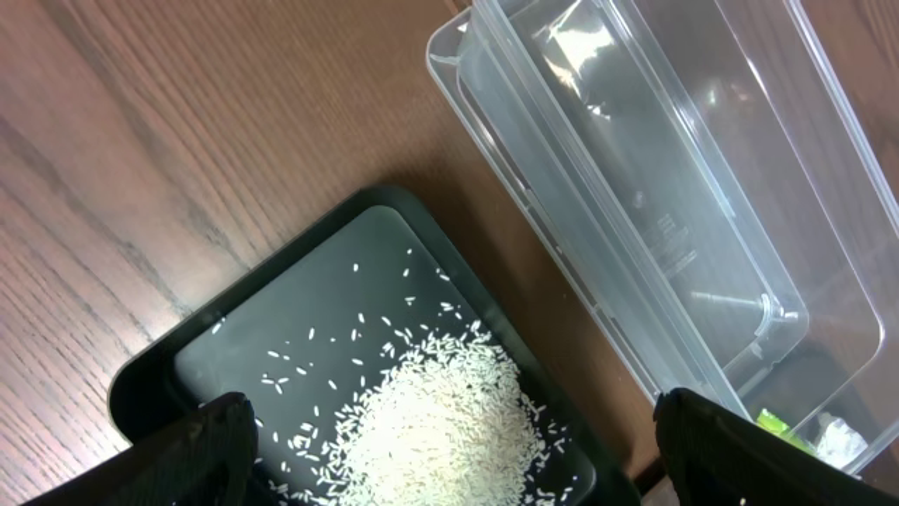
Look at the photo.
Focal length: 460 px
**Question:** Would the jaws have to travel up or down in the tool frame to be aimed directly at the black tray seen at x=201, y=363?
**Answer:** Down.

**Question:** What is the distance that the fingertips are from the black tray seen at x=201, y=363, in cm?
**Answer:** 22.2cm.

